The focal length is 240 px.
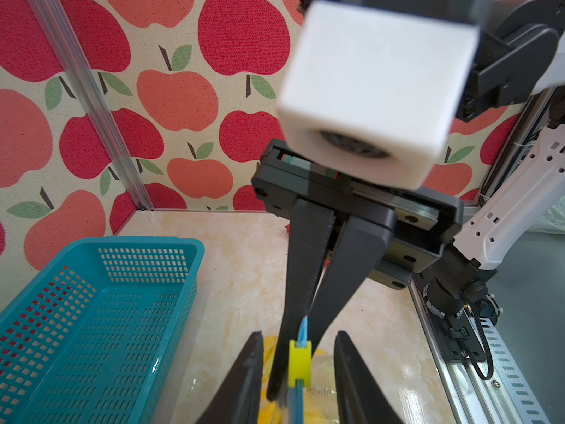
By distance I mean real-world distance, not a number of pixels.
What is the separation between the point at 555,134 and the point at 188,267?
60.1cm

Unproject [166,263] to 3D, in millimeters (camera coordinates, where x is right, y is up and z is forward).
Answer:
(-229, -96, 493)

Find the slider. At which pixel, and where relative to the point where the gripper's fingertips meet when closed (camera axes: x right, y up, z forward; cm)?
(299, 363), offset (-0.1, -0.1, -1.1)

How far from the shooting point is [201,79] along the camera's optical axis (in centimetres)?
54.7

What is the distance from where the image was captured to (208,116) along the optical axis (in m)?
0.598

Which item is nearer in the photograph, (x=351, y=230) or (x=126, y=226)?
(x=351, y=230)

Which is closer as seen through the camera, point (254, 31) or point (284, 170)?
point (284, 170)

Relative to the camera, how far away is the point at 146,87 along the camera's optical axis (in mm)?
574

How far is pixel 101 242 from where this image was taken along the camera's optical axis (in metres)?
0.481

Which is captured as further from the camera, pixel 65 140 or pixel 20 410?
pixel 65 140

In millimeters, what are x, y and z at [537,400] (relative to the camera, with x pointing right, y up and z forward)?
(392, -272, 339)

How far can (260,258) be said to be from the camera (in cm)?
57.1

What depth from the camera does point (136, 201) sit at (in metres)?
0.751

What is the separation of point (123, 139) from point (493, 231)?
2.718 feet

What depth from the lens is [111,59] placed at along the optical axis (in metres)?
0.546

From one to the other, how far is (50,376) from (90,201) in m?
0.351

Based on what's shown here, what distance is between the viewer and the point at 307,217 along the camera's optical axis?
100 mm

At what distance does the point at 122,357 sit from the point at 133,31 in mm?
587
